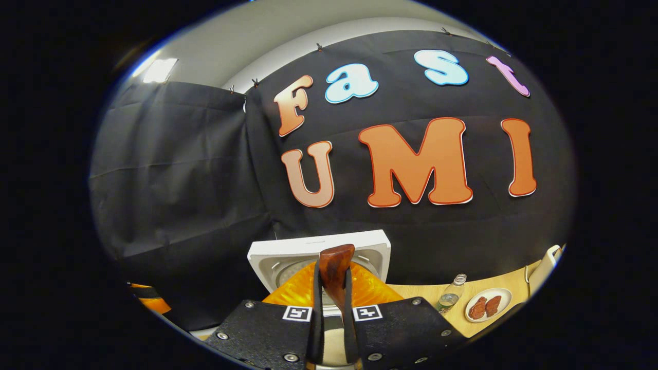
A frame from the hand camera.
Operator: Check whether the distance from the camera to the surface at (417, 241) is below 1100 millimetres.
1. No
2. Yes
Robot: 2. Yes
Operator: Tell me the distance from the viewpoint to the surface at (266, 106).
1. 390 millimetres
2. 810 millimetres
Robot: 2. 810 millimetres
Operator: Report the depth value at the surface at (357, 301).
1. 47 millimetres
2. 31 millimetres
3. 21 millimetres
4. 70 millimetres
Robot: 4. 70 millimetres
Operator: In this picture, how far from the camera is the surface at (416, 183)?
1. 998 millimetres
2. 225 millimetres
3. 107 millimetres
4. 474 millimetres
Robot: 4. 474 millimetres
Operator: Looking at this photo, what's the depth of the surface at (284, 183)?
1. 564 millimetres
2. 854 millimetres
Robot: 2. 854 millimetres
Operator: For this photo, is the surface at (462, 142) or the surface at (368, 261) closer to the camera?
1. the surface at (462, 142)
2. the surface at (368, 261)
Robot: 2. the surface at (368, 261)
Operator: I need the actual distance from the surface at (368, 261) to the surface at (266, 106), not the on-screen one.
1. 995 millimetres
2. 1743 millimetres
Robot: 1. 995 millimetres
